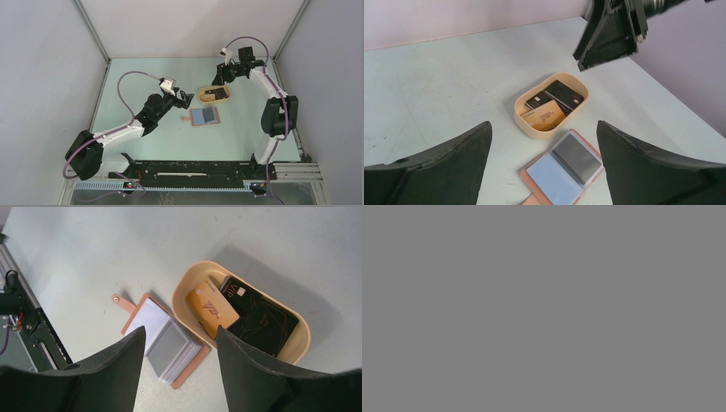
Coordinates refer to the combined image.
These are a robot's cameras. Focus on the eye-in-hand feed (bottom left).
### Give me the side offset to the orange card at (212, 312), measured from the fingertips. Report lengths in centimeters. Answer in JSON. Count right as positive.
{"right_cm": 5}

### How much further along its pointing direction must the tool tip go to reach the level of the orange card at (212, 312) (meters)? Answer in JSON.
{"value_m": 0.09}

